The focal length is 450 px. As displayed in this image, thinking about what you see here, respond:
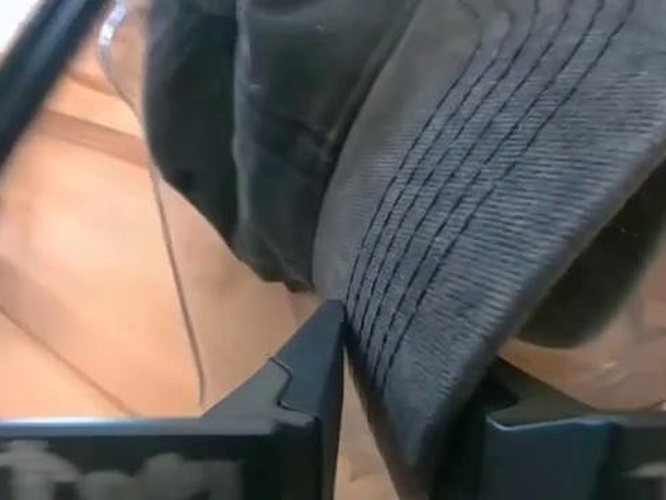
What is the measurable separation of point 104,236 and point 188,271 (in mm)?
95

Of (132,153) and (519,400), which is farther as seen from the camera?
(132,153)

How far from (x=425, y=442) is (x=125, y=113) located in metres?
0.406

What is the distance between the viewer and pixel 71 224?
0.366 meters

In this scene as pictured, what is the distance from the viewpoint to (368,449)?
0.213 m

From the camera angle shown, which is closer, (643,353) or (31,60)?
(643,353)

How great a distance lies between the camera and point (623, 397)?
7.13 inches

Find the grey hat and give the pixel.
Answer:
(448, 165)

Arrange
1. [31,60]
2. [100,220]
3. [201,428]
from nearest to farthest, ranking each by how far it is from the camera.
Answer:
[201,428] < [100,220] < [31,60]

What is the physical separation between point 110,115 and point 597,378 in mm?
416

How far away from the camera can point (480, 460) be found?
0.061m

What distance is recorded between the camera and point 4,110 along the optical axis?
1.409 ft

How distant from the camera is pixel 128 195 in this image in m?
0.351

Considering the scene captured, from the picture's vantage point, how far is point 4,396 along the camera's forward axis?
0.322 m

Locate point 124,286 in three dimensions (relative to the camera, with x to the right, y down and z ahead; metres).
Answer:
(-0.147, 0.026, 0.316)

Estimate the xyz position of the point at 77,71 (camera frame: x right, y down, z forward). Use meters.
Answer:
(-0.256, -0.178, 0.448)

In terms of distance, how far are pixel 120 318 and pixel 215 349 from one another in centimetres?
8.6

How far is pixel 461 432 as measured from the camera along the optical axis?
6.8 cm
